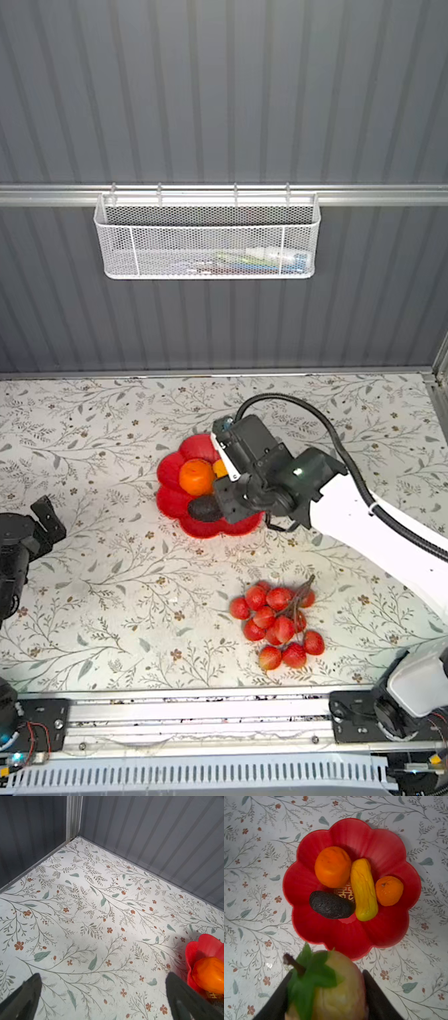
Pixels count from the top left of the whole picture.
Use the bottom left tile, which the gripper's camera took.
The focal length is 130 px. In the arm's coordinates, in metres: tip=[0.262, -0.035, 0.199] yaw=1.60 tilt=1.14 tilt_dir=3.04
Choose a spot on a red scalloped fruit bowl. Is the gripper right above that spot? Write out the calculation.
Red scalloped fruit bowl: pixel (211, 945)
Going straight down, the gripper lands at: (76, 1000)
Gap right in the picture ≈ 0.356 m
Gap up in the picture ≈ 0.118 m
Picture right, in the arm's axes = (cos(yaw), sin(yaw)) = (cos(1.60), sin(1.60)) = (-0.029, 1.000)
Picture up, in the arm's axes = (-sin(yaw), cos(yaw)) = (-1.000, -0.029)
Move = gap right × picture right + gap up × picture up = 0.356 × (-0.029, 1.000) + 0.118 × (-1.000, -0.029) = (-0.128, 0.353) m
Goal = tip + move = (0.262, -0.035) + (-0.128, 0.353) = (0.134, 0.318) m
Distance to move = √((-0.128)² + 0.353²) = 0.375 m
Lined up (within 0.02 m)? 0.375 ≥ 0.02, so no
